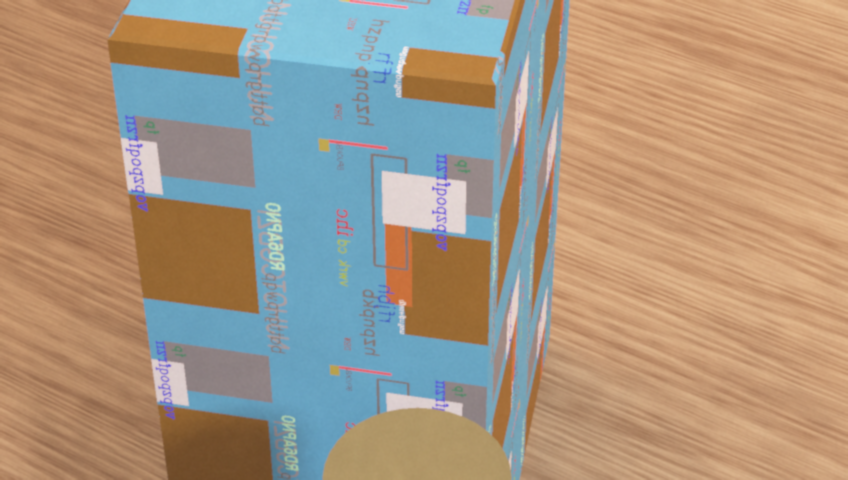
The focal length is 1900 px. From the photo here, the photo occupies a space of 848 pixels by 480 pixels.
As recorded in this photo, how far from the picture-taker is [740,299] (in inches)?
20.03

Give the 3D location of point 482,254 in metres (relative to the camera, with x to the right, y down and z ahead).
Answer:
(0.010, 0.003, 0.336)

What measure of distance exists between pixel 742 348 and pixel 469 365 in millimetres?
158

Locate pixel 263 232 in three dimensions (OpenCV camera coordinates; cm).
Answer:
(-2.9, -0.1, 34.3)

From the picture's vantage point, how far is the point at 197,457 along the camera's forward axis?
1.276ft

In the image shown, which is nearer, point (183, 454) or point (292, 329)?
point (292, 329)

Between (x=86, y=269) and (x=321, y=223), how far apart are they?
0.194 meters

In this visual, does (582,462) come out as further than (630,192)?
No

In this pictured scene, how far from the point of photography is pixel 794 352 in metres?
0.494

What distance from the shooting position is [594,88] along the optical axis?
0.578m

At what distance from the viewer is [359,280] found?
346 mm

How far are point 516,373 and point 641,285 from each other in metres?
0.106

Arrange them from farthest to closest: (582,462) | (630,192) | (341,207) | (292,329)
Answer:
(630,192)
(582,462)
(292,329)
(341,207)

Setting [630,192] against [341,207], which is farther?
[630,192]

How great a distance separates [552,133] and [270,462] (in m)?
0.101

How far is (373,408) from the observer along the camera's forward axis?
369 millimetres

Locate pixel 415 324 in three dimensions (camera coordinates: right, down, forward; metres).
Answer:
(-0.002, 0.016, 0.351)

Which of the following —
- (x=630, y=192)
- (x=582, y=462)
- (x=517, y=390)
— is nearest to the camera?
(x=517, y=390)

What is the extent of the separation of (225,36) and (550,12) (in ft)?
0.293

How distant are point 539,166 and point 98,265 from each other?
16.2cm

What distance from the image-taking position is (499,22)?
32.3cm

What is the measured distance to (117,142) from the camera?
559 mm

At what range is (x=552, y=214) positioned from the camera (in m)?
0.455
